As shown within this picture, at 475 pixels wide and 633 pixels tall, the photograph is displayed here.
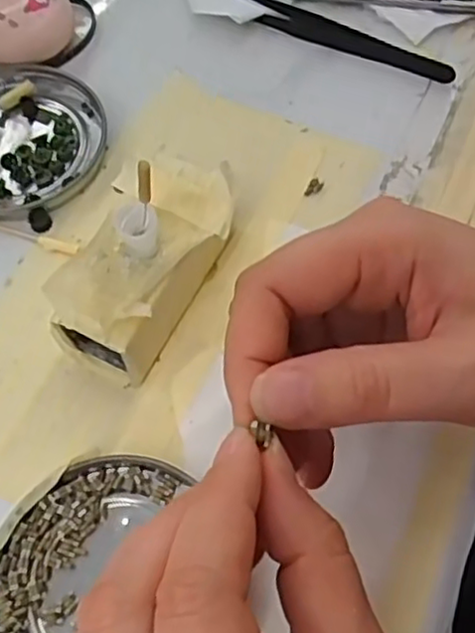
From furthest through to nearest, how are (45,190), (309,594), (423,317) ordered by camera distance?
(45,190) → (423,317) → (309,594)

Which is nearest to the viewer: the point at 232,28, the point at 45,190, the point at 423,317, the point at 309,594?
the point at 309,594

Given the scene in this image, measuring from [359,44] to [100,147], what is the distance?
13.2cm

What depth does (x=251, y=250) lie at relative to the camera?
287mm

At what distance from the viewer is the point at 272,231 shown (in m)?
0.291

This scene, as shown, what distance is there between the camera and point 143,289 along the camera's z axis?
24.4 cm

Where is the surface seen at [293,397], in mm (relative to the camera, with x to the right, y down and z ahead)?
(14, 20, 173)

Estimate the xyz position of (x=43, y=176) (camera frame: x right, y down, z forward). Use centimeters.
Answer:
(-8.3, -6.1, 30.6)

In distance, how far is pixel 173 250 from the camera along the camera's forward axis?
0.251m

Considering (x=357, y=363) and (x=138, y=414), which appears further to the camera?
(x=138, y=414)

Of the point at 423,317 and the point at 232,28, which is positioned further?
the point at 232,28

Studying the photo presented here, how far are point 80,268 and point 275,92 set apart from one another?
0.139 m

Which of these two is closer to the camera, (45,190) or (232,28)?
(45,190)

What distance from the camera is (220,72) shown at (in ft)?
1.079

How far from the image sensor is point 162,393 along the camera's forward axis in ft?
0.863

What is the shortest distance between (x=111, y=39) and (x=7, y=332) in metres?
0.157

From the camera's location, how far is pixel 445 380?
17.0 centimetres

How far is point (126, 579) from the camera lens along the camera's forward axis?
0.476 ft

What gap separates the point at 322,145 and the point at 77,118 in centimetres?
11.3

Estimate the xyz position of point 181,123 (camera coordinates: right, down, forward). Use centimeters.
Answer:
(-2.5, -8.8, 31.7)

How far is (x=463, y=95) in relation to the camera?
1.035 feet

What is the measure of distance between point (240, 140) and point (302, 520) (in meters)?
0.196

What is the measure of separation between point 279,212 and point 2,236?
116 mm
